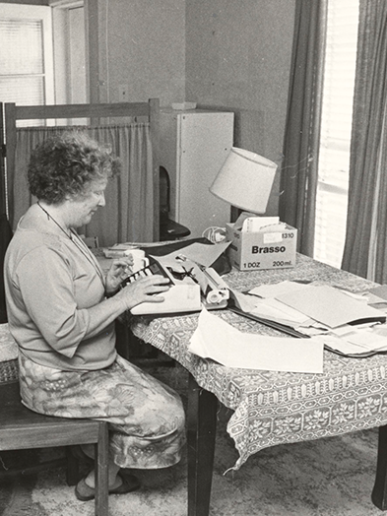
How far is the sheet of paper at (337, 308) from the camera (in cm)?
247.9
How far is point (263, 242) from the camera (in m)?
2.998
